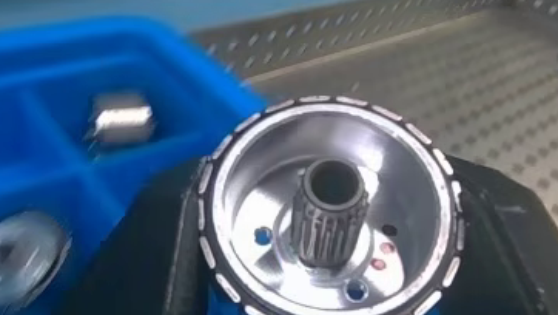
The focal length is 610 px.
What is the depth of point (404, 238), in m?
0.085
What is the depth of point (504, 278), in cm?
6.9
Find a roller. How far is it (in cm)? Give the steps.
Pixel: (329, 238)
Endpoints: (202, 249), (461, 218)
Size in the image = √((461 - 202)² + (249 - 218)²) = 261 px
Real size ≈ 3.4 cm
Depth = focal length · real size / size in the image = 610 · 3.4 / 261 = 7.9 cm
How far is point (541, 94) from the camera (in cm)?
40.6
